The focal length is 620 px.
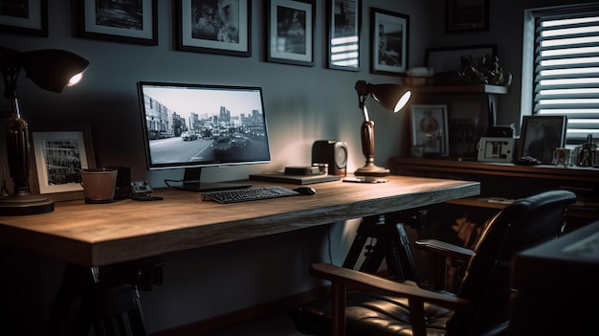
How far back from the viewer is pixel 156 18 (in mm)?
2730

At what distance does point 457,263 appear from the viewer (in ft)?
12.1

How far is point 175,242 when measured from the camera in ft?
5.69

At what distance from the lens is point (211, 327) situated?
305cm

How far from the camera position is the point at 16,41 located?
2.33m

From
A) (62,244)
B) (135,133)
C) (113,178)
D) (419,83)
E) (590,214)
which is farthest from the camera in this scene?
(419,83)

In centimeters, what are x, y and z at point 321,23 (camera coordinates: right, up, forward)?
(12, 83, 356)

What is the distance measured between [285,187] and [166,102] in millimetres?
663

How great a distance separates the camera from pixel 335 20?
3619 mm

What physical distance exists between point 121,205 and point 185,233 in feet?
1.87

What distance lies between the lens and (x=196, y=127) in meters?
2.66

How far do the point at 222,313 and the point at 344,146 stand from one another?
3.54 feet

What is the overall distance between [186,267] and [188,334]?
33 cm

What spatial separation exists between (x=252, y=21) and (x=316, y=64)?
20.6 inches

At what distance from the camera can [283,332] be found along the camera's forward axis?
3076 millimetres

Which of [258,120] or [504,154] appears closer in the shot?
[258,120]

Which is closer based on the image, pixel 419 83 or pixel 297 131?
pixel 297 131

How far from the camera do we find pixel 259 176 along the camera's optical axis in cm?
309

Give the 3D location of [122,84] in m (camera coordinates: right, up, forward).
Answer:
(-0.75, 0.35, 2.65)

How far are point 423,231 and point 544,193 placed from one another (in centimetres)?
248

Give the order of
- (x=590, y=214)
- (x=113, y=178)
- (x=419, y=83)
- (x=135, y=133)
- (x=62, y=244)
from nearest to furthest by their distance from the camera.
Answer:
(x=62, y=244) → (x=113, y=178) → (x=135, y=133) → (x=590, y=214) → (x=419, y=83)

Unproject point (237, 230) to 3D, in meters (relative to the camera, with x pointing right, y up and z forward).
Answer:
(-0.19, -0.19, 1.92)
